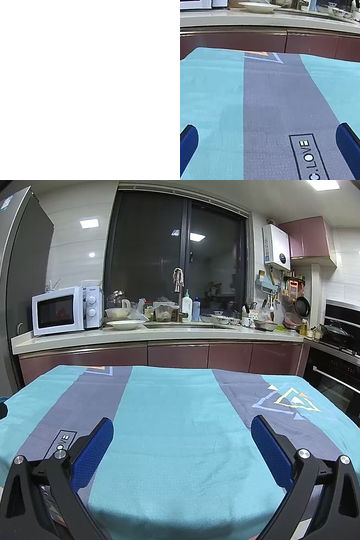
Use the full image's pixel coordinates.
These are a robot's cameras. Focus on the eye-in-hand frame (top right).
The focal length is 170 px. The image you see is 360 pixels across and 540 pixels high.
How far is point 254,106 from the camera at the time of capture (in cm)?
30.6

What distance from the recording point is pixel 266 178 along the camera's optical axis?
190mm

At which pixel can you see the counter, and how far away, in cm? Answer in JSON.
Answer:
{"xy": [237, 20], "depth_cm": 66.0}

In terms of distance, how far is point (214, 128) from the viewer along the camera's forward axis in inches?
9.73

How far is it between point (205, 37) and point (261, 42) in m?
0.246

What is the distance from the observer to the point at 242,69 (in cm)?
42.1

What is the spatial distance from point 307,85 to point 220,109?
0.205 m

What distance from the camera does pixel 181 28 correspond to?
0.594m

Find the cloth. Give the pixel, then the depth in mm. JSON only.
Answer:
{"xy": [265, 97], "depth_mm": 332}

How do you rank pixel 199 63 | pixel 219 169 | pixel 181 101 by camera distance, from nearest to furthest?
1. pixel 219 169
2. pixel 181 101
3. pixel 199 63

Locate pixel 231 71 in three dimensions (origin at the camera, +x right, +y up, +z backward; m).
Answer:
(-0.093, 0.043, -0.405)

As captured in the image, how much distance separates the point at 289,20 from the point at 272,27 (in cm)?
8.8

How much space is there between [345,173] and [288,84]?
235 mm

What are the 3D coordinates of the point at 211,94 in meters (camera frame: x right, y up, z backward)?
(-0.112, -0.010, -0.318)

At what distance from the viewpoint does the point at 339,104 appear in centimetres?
34.1

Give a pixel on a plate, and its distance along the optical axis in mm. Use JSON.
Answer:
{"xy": [259, 7], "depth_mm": 770}

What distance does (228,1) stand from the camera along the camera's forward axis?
92.5 centimetres

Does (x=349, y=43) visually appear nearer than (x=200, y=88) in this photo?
No

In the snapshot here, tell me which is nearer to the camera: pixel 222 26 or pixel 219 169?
pixel 219 169

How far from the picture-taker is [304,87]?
15.04 inches
